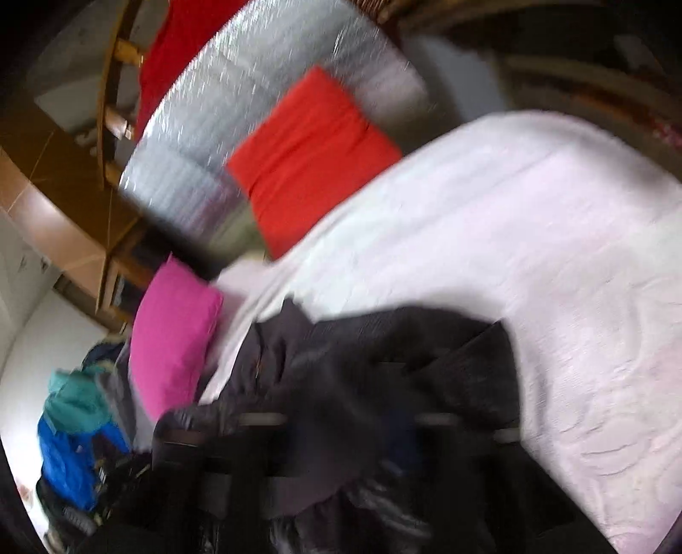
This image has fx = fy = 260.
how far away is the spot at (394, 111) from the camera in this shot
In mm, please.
575 mm.
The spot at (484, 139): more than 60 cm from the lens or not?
No.
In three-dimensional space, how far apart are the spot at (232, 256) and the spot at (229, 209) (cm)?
22.2 cm.
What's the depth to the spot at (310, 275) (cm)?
40.5 cm.
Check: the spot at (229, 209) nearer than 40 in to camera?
Yes.
